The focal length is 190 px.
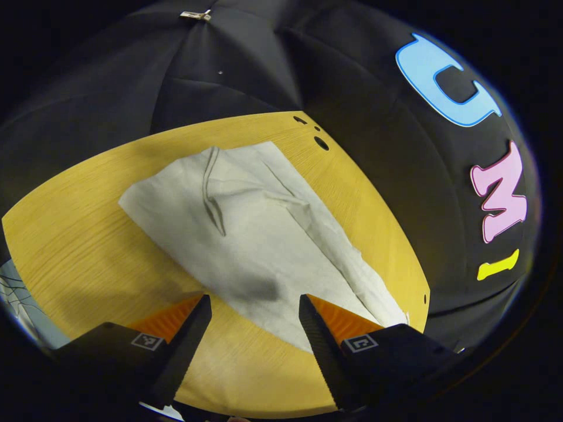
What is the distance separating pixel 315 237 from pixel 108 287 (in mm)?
226

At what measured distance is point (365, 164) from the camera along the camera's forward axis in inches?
21.46

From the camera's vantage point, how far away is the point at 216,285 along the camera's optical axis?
0.14 meters

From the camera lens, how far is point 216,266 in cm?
14.4

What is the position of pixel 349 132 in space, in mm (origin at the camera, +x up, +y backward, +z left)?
(267, -500, -214)

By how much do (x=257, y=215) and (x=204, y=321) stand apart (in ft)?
0.42

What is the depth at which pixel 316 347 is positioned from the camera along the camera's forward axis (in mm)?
83

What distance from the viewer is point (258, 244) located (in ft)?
0.59

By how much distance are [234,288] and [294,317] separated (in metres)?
0.07

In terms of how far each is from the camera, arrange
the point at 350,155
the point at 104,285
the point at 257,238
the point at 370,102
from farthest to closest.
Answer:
the point at 350,155 > the point at 370,102 > the point at 257,238 > the point at 104,285

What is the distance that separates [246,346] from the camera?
0.389 feet

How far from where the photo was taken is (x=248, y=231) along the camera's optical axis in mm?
181

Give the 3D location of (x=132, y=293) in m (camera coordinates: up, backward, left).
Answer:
(-0.069, -0.091, 0.105)

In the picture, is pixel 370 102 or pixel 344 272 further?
pixel 370 102

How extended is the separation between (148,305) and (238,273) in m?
0.08

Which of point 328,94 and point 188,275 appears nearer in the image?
point 188,275

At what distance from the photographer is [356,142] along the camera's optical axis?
51.2cm

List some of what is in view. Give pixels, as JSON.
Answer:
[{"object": "wooden table", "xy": [87, 246]}]
